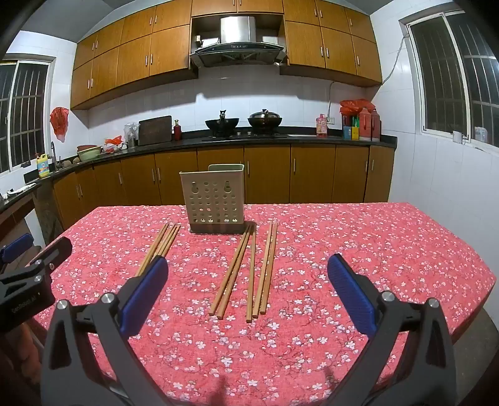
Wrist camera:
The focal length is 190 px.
how wide is the perforated pale metal utensil holder, more than 7 centimetres?
yes
